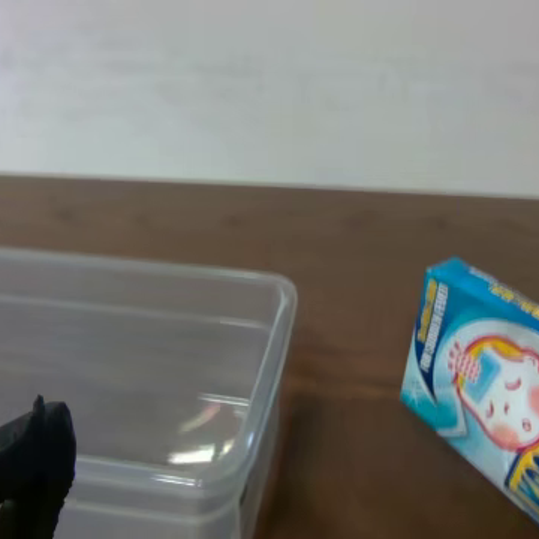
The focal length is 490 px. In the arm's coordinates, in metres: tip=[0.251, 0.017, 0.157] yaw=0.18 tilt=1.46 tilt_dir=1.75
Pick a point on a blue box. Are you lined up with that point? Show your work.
Blue box: at (506, 366)
Spot straight below the gripper: below the picture
Offset right in the picture: about 0.095 m
Offset up in the picture: about 0.122 m
Picture right, in the arm's axes = (cos(yaw), sin(yaw)) = (cos(0.18), sin(0.18)) = (0.984, 0.179)
Picture up, in the arm's axes = (-sin(yaw), cos(yaw)) = (-0.179, 0.984)
Move = offset right * picture right + offset up * picture up = 0.095 * (0.984, 0.179) + 0.122 * (-0.179, 0.984) = (0.072, 0.137) m
New position = tip + move = (0.251, 0.017) + (0.072, 0.137) = (0.323, 0.154) m
Distance to move = sqrt(0.072^2 + 0.137^2) = 0.155 m
Lined up (within 0.02 m)? 0.155 >= 0.02, so no
